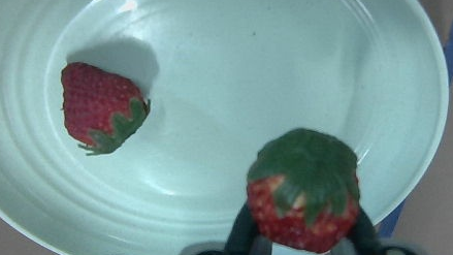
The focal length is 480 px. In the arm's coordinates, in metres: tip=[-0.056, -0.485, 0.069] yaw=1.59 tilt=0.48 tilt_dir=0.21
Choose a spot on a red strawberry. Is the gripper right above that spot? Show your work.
Red strawberry: at (104, 106)
Spot straight below the gripper: (278, 96)
Gap right in the picture ≈ -0.066 m
Gap up in the picture ≈ 0.020 m, ignoring height (the point only appears below the landing spot because of the viewpoint)
Picture right, in the arm's axes = (cos(yaw), sin(yaw)) = (cos(1.59), sin(1.59)) = (-0.019, 1.000)
Picture up, in the arm's axes = (-sin(yaw), cos(yaw)) = (-1.000, -0.019)
Move = gap right × picture right + gap up × picture up = -0.066 × (-0.019, 1.000) + 0.020 × (-1.000, -0.019) = (-0.019, -0.066) m
New position = tip + move = (-0.056, -0.485) + (-0.019, -0.066) = (-0.075, -0.551) m
Length of the move = √((-0.019)² + (-0.066)²) = 0.069 m
Lined up (within 0.02 m)? 0.069 ≥ 0.02, so no
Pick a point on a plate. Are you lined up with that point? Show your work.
Plate: at (258, 26)
Spot straight below the gripper: (278, 96)
Gap right in the picture ≈ -0.007 m
Gap up in the picture ≈ 0.036 m
Picture right, in the arm's axes = (cos(yaw), sin(yaw)) = (cos(1.59), sin(1.59)) = (-0.019, 1.000)
Picture up, in the arm's axes = (-sin(yaw), cos(yaw)) = (-1.000, -0.019)
Move = gap right × picture right + gap up × picture up = -0.007 × (-0.019, 1.000) + 0.036 × (-1.000, -0.019) = (-0.036, -0.008) m
New position = tip + move = (-0.056, -0.485) + (-0.036, -0.008) = (-0.092, -0.493) m
Length of the move = √((-0.036)² + (-0.008)²) = 0.037 m
Lined up (within 0.02 m)? 0.037 ≥ 0.02, so no
